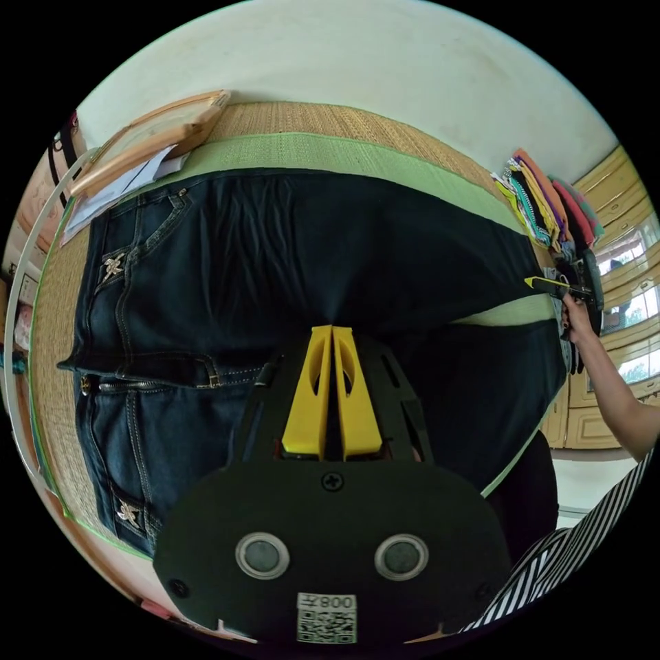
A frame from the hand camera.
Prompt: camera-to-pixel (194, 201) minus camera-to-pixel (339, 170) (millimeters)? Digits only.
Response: -81

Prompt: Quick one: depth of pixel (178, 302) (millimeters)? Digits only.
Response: 158

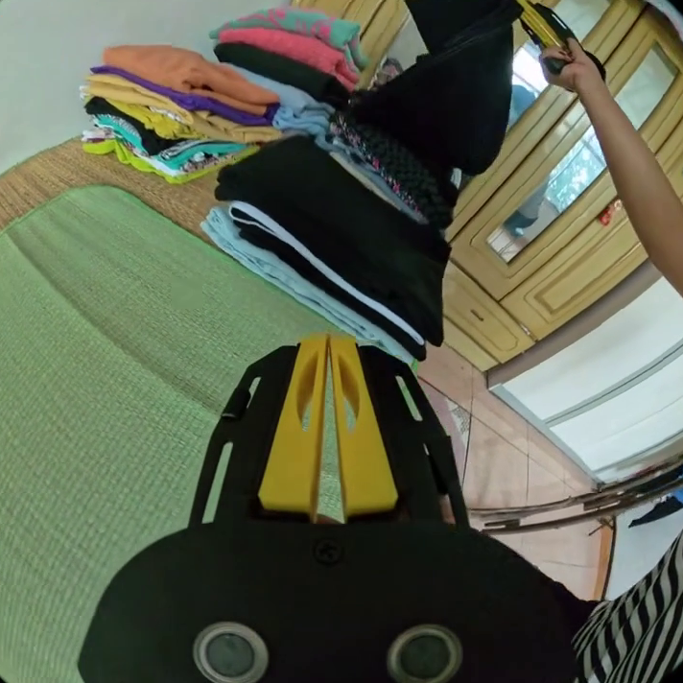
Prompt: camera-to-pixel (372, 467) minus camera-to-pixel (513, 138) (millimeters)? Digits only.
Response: -535

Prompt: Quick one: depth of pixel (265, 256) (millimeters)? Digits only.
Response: 387

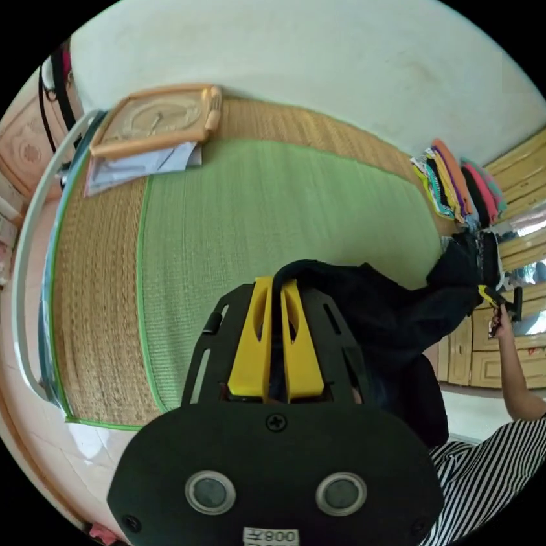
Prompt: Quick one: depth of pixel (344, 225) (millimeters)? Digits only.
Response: 488

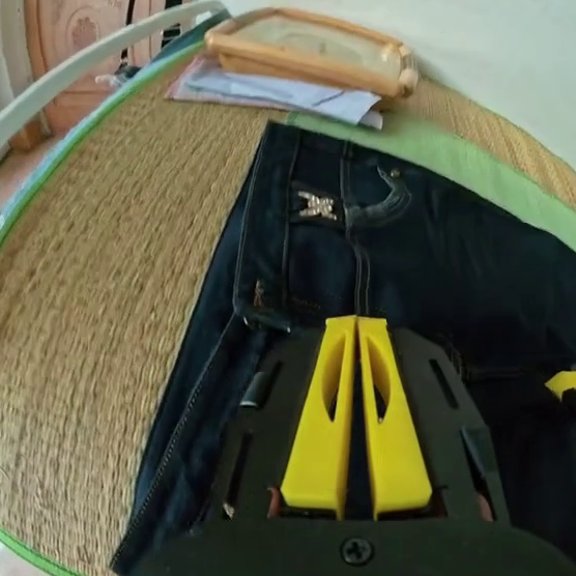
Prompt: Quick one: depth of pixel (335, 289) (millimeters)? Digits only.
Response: 252

